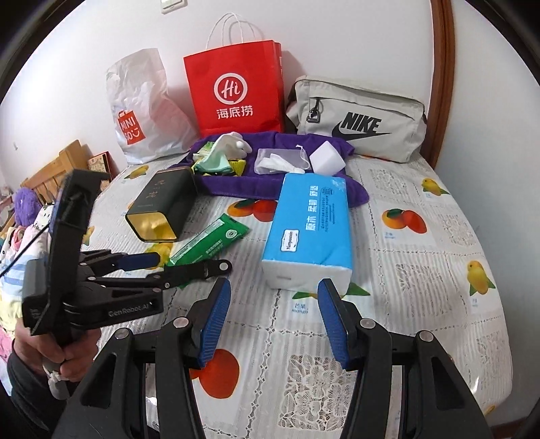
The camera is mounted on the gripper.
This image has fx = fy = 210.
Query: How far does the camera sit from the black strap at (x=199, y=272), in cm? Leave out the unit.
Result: 23.8
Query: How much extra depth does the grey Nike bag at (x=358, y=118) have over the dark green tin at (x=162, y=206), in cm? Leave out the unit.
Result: 13.9
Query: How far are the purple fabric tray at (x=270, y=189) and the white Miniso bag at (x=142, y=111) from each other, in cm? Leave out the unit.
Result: 39.5
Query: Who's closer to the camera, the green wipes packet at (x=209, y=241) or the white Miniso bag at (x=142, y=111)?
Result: green wipes packet
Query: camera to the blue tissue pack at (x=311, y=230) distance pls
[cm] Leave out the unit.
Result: 20.9
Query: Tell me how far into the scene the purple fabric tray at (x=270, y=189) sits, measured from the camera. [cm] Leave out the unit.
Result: 32.7
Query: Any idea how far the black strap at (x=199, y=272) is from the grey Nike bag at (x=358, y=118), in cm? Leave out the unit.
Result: 44.0
